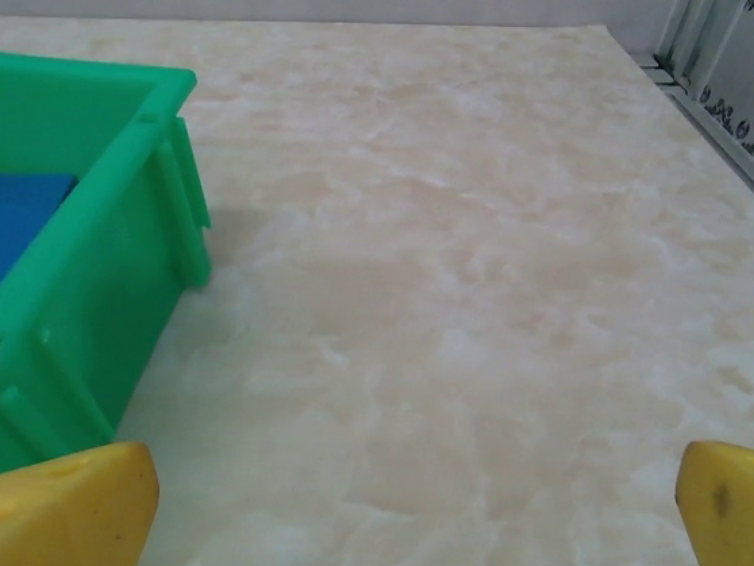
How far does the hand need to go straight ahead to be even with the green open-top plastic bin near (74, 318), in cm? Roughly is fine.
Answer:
Approx. 5 cm
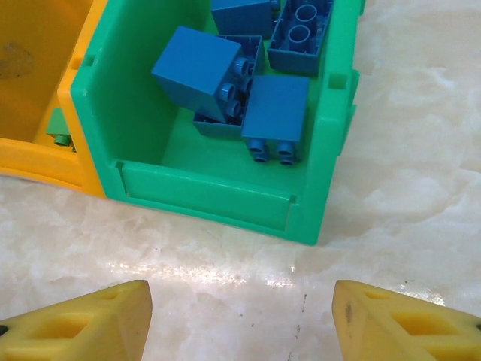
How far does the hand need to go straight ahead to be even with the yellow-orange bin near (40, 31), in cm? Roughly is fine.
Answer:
Approx. 19 cm
